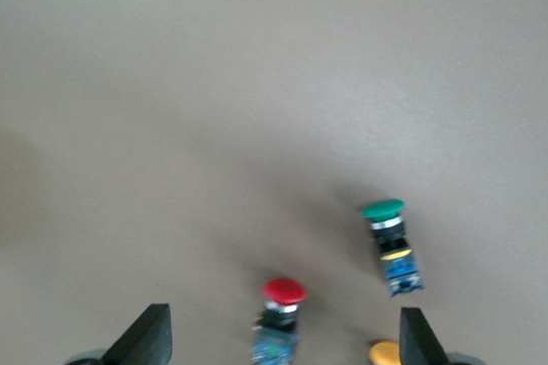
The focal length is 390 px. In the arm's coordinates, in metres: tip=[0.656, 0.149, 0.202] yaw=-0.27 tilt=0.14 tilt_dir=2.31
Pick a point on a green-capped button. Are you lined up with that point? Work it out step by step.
Green-capped button: pixel (385, 210)
Spot straight below the gripper: (327, 228)
Error right in the image ≈ 0.052 m
Error up in the image ≈ 0.021 m
Image right, in the arm's axes = (cos(yaw), sin(yaw)) = (cos(-0.27), sin(-0.27)) = (0.964, -0.267)
Image up, in the arm's axes = (-sin(yaw), cos(yaw)) = (0.267, 0.964)
Move = error right × image right + error up × image up = 0.052 × (0.964, -0.267) + 0.021 × (0.267, 0.964) = (0.056, 0.006) m
New position = tip + move = (0.656, 0.149) + (0.056, 0.006) = (0.712, 0.155) m
Distance to move = √(0.056² + 0.006²) = 0.056 m
Lined up (within 0.02 m)? 0.056 ≥ 0.02, so no
